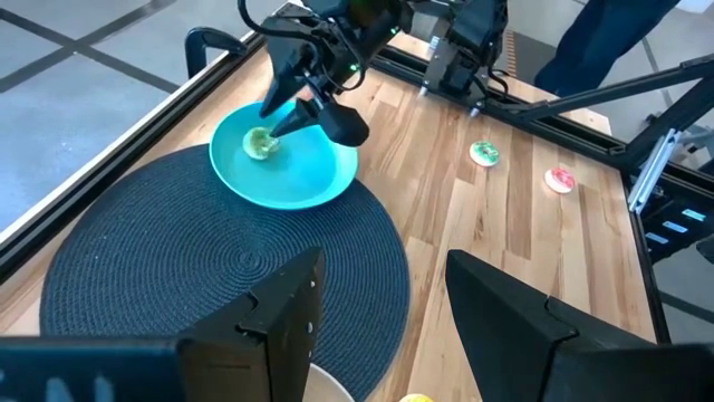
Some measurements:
(1) More than 14 centimeters between the camera and the spot at (499, 355)?
[A] No
[B] Yes
Solution: [A] No
(2) how far away is the spot at (672, 305) from the camera in this shot
[A] 569.4 centimeters
[B] 318.9 centimeters
[C] 178.6 centimeters
[D] 100.0 centimeters
Solution: [C] 178.6 centimeters
(3) how far away is the spot at (71, 249) from the camera in this shot
[A] 23.0 centimeters
[B] 8.3 centimeters
[C] 13.8 centimeters
[D] 38.2 centimeters
Solution: [D] 38.2 centimeters
